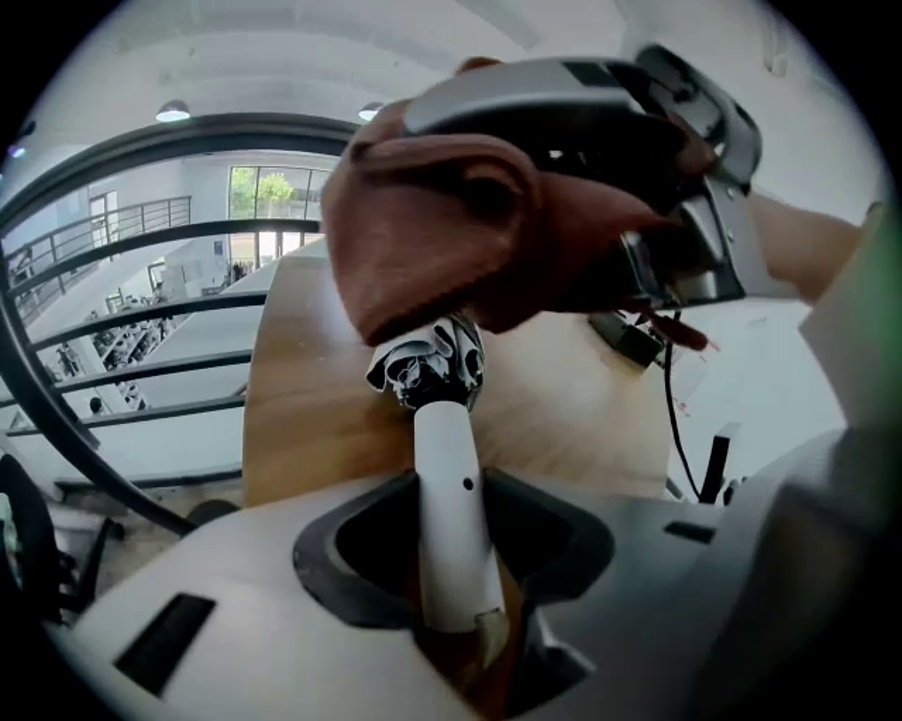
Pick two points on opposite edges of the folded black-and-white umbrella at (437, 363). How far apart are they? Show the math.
Real size ≈ 6.1 cm
Edges: (369, 365), (483, 362)
Apparent size = √((483 − 369)² + (365 − 362)²) = 114 px
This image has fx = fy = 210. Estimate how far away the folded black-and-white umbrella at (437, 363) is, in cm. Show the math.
Depth = focal length × real size / apparent size = 210 × 6.1 / 114 = 11.2 cm
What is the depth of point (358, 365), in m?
0.167
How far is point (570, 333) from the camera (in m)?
0.460
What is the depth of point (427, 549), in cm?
6.1
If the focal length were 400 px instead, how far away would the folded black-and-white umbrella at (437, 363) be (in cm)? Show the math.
Depth = focal length × real size / apparent size = 400 × 6.1 / 114 = 21.4 cm
